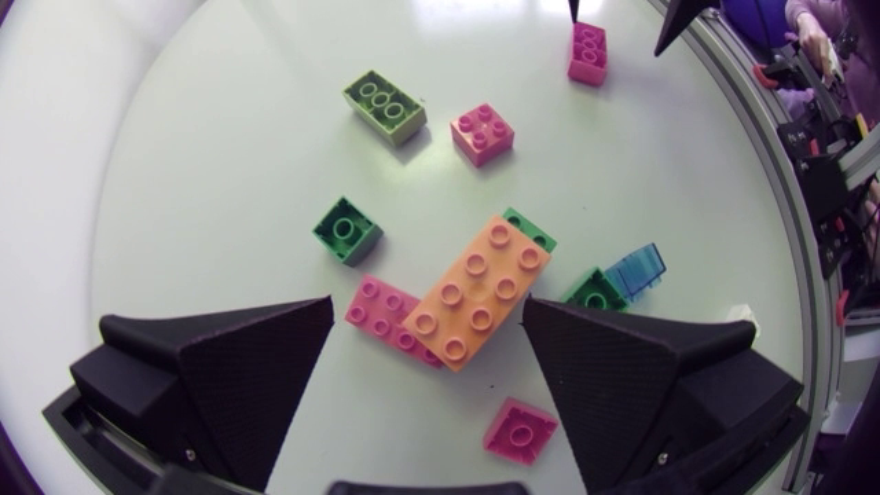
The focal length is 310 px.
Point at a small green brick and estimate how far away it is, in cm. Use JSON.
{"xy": [389, 110], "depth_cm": 21.1}
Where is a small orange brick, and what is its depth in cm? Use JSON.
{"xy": [457, 316], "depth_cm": 12.3}
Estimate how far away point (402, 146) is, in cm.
22.2
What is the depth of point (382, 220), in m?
0.207
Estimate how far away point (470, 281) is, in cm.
12.6
